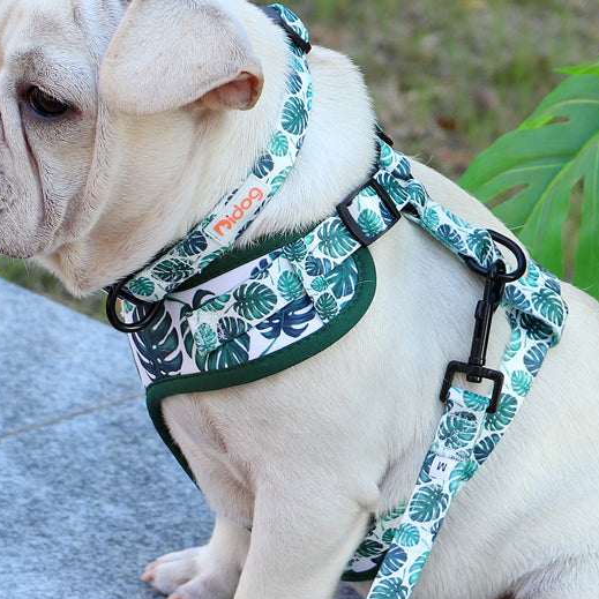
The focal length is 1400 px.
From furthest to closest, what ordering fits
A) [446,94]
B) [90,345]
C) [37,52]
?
[446,94] > [90,345] > [37,52]

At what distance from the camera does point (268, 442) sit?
6.95 feet

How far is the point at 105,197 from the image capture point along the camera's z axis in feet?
6.76

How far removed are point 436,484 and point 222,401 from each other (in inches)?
14.4

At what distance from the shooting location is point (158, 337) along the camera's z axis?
2163 millimetres

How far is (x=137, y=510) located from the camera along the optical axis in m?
3.05

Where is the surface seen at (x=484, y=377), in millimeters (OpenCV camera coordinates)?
(295, 125, 2229)

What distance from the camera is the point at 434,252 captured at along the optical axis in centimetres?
231

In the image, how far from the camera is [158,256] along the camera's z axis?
2.11 m

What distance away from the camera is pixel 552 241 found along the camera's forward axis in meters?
2.92

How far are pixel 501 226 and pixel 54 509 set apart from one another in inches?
45.4

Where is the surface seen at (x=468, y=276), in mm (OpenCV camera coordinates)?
(280, -38, 2326)

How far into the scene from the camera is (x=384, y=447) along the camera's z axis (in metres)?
2.20

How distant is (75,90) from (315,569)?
2.65 feet

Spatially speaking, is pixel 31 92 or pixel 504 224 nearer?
pixel 31 92

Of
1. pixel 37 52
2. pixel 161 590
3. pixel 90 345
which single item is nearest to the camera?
pixel 37 52

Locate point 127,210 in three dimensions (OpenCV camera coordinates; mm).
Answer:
(-252, -130, 2074)

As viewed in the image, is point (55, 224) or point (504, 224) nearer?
point (55, 224)

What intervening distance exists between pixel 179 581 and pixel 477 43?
4.17 meters

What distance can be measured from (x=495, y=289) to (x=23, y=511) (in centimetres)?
123

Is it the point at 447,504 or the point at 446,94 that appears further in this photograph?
the point at 446,94

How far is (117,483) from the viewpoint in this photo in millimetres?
3139

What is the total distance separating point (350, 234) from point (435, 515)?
462mm
